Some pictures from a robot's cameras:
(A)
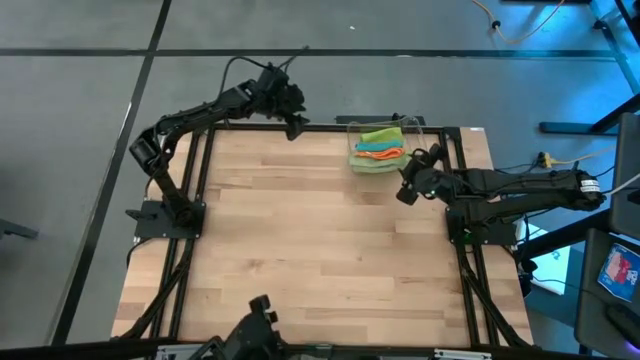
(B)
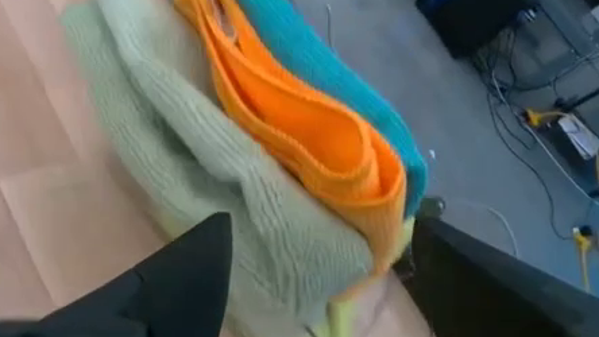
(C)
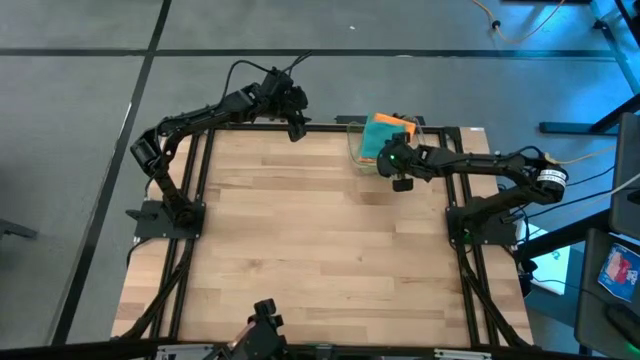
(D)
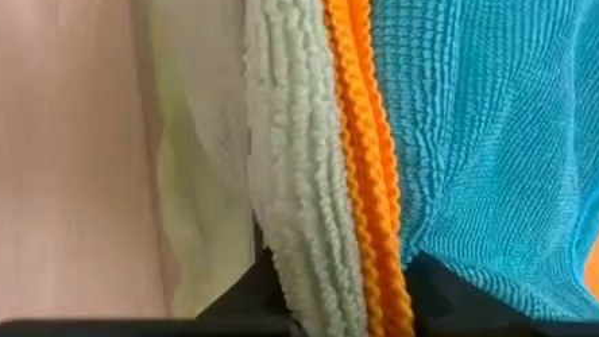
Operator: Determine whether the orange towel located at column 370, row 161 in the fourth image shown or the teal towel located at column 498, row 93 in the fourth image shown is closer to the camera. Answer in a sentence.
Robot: I'd say the orange towel.
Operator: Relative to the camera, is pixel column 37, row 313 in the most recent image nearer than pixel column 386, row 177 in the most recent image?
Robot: No.
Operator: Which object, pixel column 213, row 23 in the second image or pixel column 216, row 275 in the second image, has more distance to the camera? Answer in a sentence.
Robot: Pixel column 213, row 23 in the second image is further.
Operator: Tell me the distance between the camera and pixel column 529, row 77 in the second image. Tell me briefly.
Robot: 2885 mm, roughly.
